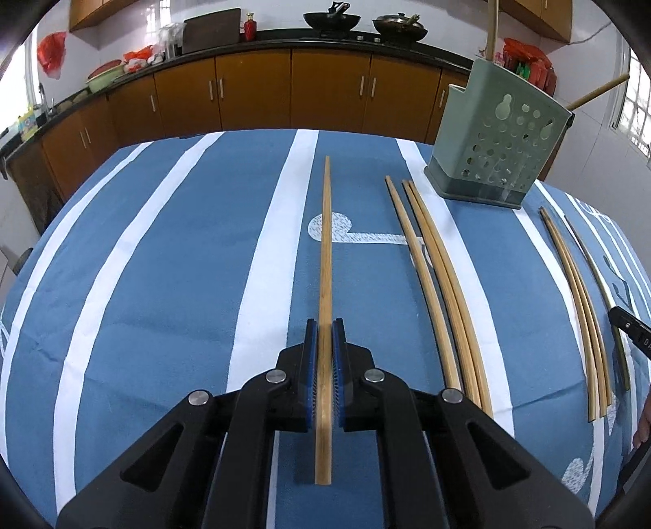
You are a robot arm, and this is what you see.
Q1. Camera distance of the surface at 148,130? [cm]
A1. ~106.9 cm

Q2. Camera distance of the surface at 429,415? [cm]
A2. ~6.4 cm

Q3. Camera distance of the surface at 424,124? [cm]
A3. ~118.0 cm

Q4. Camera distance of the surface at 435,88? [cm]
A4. ~99.7 cm

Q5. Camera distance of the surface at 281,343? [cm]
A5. ~12.6 cm

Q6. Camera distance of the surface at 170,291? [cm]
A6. ~13.9 cm

